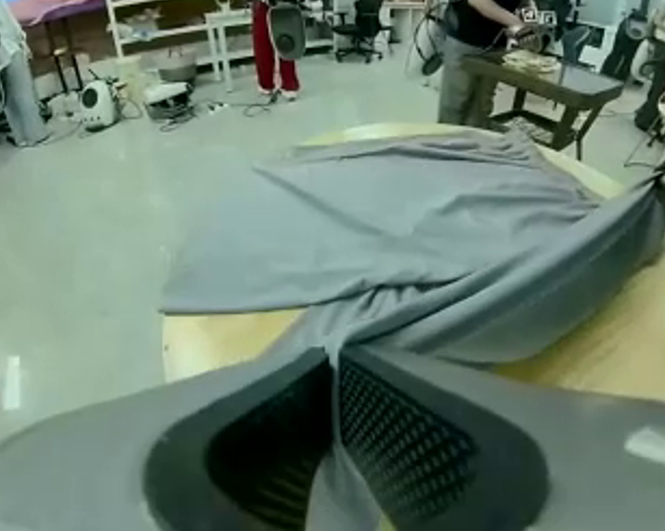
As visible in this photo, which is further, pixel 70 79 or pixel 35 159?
pixel 70 79

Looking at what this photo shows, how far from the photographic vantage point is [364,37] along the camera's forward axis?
3695 mm

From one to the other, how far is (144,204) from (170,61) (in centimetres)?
210.7

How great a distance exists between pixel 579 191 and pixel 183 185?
5.859 ft

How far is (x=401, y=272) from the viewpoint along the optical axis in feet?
0.943

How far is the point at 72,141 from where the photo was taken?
2131 mm

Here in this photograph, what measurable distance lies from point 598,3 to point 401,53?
3.697m

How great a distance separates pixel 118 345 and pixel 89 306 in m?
0.249

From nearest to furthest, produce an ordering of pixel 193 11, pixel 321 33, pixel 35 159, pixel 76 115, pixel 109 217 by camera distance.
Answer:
pixel 109 217, pixel 35 159, pixel 76 115, pixel 193 11, pixel 321 33

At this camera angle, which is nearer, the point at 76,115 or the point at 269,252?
the point at 269,252

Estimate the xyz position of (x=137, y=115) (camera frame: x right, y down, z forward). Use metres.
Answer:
(-1.773, -1.275, 2.448)

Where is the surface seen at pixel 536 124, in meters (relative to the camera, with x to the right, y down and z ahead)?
(1.136, -0.724, 1.518)

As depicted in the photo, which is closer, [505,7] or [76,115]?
[505,7]

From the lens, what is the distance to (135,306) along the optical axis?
113.5cm

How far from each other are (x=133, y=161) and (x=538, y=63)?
94.57 inches

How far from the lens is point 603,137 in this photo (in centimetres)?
213.6

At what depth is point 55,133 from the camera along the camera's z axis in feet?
7.421

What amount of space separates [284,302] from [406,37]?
618.0cm

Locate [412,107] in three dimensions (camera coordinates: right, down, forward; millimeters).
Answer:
(686, -1297, 2465)

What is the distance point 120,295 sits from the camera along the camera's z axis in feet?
3.815

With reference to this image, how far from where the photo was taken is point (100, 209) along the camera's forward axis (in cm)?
153.0

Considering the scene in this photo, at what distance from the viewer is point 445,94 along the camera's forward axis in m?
1.640

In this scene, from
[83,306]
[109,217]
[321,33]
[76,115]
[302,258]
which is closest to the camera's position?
[302,258]
